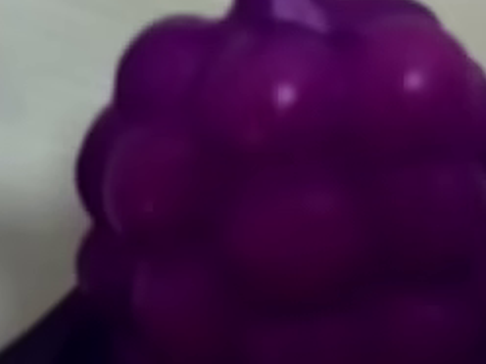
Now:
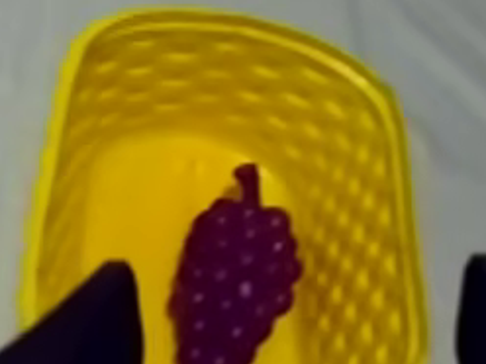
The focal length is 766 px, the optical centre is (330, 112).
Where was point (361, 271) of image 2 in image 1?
out of view
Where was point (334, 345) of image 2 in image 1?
out of view
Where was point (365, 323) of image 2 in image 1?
out of view
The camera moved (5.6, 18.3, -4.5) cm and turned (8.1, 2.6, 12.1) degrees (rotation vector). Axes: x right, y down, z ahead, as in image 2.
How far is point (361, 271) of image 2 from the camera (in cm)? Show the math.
Same point in image 1: out of view, so can't triangulate
Depth ≈ 39.5 cm
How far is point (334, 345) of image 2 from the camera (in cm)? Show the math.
Same point in image 1: out of view, so can't triangulate
Depth ≈ 38.6 cm
